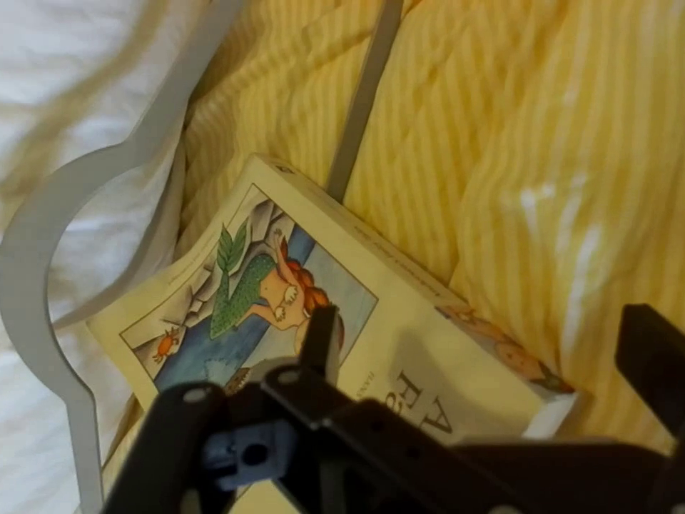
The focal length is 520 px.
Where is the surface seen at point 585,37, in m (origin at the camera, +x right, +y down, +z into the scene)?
(0.075, -0.068, 0.157)

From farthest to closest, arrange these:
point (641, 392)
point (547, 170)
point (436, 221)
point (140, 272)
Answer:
point (140, 272)
point (436, 221)
point (547, 170)
point (641, 392)

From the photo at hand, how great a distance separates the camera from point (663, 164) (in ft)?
0.482

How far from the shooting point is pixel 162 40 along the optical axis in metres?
0.269

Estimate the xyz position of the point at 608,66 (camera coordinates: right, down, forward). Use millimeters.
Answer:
(80, -57, 152)

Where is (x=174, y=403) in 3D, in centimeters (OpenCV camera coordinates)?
(-3.3, 2.9, 10.8)

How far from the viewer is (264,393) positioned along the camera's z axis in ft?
0.374

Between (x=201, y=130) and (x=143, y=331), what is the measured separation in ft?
0.422

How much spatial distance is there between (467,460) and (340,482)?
0.083 feet

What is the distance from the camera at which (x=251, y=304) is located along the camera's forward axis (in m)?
0.243

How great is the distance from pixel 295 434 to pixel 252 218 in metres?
0.161

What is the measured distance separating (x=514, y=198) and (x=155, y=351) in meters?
0.190

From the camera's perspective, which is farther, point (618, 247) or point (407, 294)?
point (407, 294)

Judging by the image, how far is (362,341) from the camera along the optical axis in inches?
7.80

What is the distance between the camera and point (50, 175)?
23.8 centimetres

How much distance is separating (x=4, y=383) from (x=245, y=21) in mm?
231

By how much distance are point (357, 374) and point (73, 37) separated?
7.56 inches

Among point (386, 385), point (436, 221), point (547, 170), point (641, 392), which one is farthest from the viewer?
point (436, 221)

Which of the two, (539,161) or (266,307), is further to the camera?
(266,307)

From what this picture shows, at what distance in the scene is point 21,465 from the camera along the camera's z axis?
309 mm

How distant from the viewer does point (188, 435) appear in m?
0.099

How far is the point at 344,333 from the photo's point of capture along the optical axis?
204 mm

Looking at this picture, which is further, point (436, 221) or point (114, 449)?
point (114, 449)
